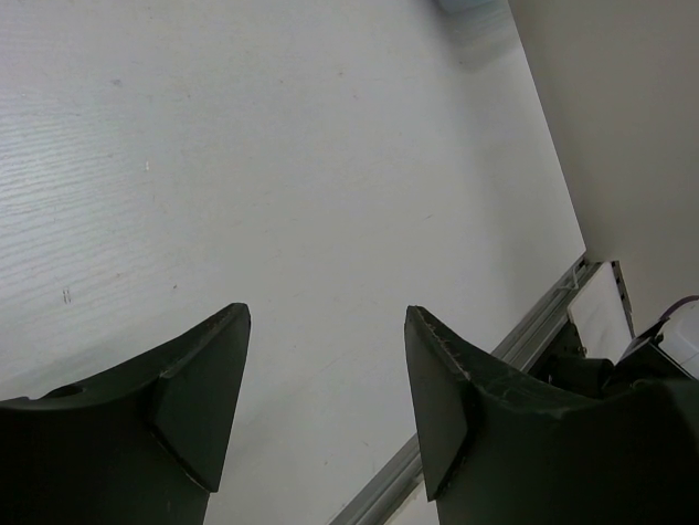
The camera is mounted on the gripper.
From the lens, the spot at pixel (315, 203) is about 31.8 cm away.
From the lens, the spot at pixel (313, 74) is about 33.6 cm away.
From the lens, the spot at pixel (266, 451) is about 26.3 cm away.
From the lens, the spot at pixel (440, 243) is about 41.4 cm away.
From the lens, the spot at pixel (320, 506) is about 28.3 cm away.
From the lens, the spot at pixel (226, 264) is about 26.4 cm away.
